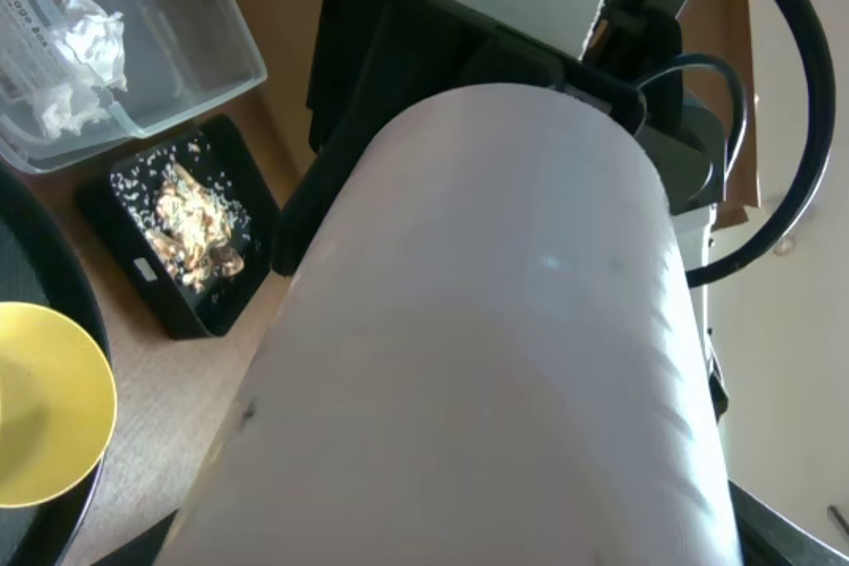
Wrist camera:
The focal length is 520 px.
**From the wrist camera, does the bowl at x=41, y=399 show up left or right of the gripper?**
Going by the photo, left.

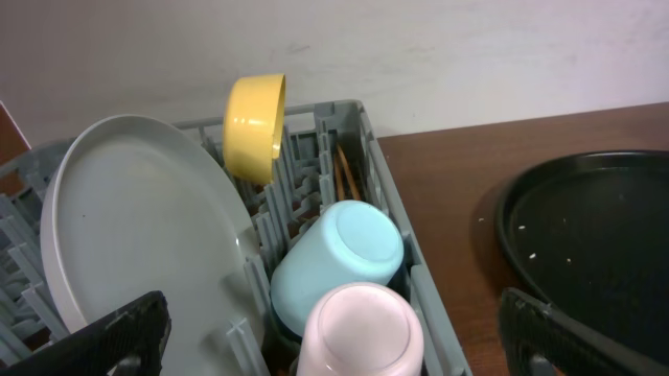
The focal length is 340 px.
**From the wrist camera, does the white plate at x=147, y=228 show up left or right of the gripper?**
Going by the photo, left.

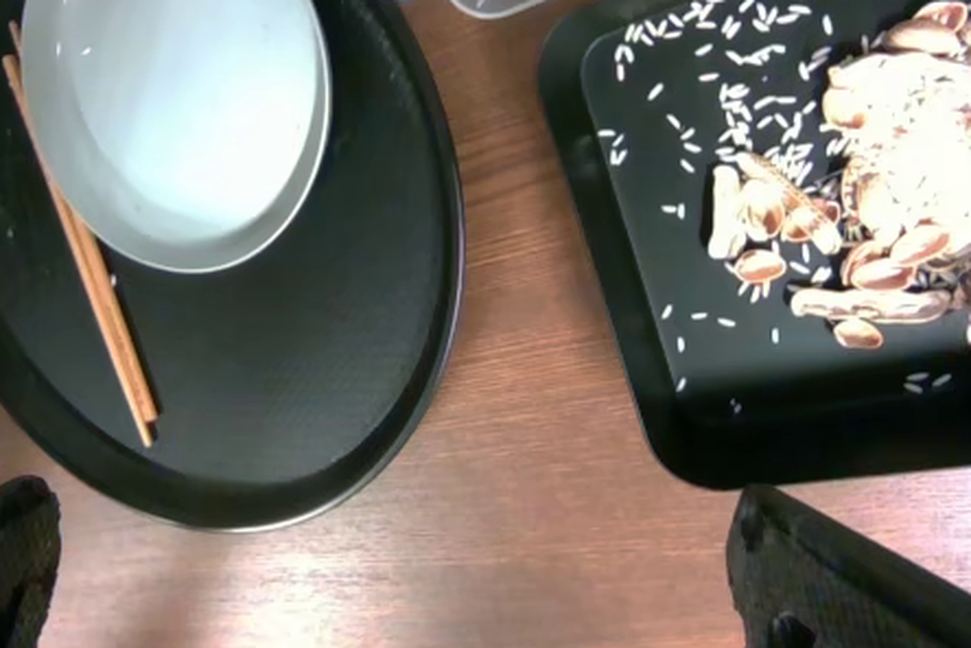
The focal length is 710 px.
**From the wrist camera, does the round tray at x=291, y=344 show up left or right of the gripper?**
Going by the photo, left.

